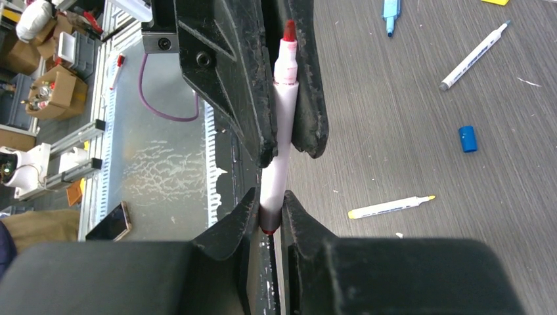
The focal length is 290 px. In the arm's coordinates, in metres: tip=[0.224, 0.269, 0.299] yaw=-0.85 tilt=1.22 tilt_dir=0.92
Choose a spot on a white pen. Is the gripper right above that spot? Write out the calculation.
White pen: pixel (494, 36)
Going straight down, the gripper lands at: (368, 226)
Offset right in the picture: about 0.184 m
Offset up in the picture: about 0.230 m
Picture right, in the arm's axes = (cos(yaw), sin(yaw)) = (cos(-0.85), sin(-0.85)) = (0.660, -0.751)
Picture up, in the arm's axes = (-sin(yaw), cos(yaw)) = (0.751, 0.660)
Move = offset right * picture right + offset up * picture up = 0.184 * (0.660, -0.751) + 0.230 * (0.751, 0.660) = (0.294, 0.014) m
Goal = tip + move = (0.224, 0.269) + (0.294, 0.014) = (0.518, 0.283) m
Length of the move = sqrt(0.294^2 + 0.014^2) = 0.294 m
Lined up (within 0.02 m)? 0.294 >= 0.02, so no
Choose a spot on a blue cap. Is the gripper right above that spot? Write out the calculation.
Blue cap: pixel (467, 130)
Going straight down, the gripper lands at: (368, 226)
Offset right in the picture: about 0.134 m
Offset up in the picture: about 0.109 m
Picture right, in the arm's axes = (cos(yaw), sin(yaw)) = (cos(-0.85), sin(-0.85)) = (0.660, -0.751)
Picture up, in the arm's axes = (-sin(yaw), cos(yaw)) = (0.751, 0.660)
Move = offset right * picture right + offset up * picture up = 0.134 * (0.660, -0.751) + 0.109 * (0.751, 0.660) = (0.170, -0.029) m
Goal = tip + move = (0.224, 0.269) + (0.170, -0.029) = (0.394, 0.240) m
Length of the move = sqrt(0.170^2 + (-0.029)^2) = 0.172 m
Lined up (within 0.02 m)? 0.172 >= 0.02, so no
